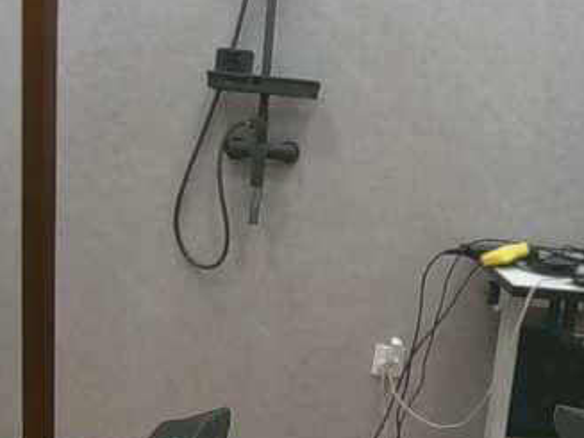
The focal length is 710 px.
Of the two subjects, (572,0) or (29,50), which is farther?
(572,0)

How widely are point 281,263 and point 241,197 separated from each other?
20.3 centimetres

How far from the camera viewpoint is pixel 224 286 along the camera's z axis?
1.91 meters

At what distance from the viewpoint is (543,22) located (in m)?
1.78

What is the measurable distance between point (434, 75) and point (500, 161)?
11.18 inches

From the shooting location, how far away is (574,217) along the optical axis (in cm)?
183.8

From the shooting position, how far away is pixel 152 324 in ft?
6.34

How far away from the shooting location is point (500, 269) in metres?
1.51

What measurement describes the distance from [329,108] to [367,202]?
26.4 cm

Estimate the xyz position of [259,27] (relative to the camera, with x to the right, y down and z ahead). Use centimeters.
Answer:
(-7.7, -48.0, 182.3)

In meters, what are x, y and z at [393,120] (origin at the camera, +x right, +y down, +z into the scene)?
(0.267, -0.254, 1.834)

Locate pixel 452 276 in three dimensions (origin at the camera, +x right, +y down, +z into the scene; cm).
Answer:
(43.4, 15.5, 186.3)

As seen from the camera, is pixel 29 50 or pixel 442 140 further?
pixel 442 140

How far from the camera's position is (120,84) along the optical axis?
1860 mm

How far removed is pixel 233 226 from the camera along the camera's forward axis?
1891mm

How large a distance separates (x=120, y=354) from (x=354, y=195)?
2.522 feet

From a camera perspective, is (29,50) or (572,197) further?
(572,197)

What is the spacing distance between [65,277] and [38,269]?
2.753 feet

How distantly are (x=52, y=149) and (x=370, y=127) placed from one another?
3.045 ft

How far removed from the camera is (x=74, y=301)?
76.07 inches

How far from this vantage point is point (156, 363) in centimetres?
194.7
